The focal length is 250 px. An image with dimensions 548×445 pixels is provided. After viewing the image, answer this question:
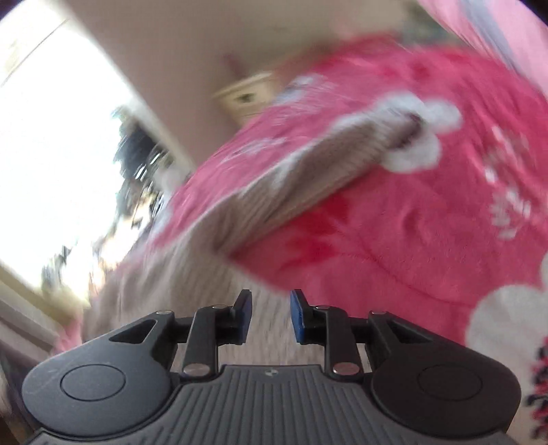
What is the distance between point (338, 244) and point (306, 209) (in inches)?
3.32

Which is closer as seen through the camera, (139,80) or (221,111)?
(139,80)

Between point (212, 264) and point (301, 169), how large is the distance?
0.587ft

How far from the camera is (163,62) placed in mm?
1159

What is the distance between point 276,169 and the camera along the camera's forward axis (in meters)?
0.372

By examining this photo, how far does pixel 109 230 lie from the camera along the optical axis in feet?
8.700

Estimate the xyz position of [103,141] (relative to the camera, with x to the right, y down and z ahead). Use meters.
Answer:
(-1.902, -1.041, 2.280)

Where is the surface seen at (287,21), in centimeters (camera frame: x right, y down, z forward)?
(7.9, -107.3, 95.3)

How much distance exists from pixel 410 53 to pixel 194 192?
0.669m

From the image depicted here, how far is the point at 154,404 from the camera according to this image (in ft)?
0.132

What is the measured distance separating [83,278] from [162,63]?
2167mm

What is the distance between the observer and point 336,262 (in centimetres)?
26.2

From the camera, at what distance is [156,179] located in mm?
1701

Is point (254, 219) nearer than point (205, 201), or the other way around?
point (254, 219)

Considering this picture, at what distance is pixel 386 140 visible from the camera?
326 mm

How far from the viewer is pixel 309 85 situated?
64.6cm

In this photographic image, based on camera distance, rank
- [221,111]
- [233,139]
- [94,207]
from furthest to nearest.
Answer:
[94,207]
[221,111]
[233,139]

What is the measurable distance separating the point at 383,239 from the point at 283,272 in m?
0.118

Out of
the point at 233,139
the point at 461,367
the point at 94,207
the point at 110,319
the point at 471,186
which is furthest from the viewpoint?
the point at 94,207

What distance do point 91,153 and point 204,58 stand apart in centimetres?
192.1

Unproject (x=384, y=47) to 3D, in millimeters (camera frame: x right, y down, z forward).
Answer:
(342, -563, 562)

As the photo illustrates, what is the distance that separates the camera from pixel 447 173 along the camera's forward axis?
235 mm

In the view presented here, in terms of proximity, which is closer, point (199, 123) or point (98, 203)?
point (199, 123)
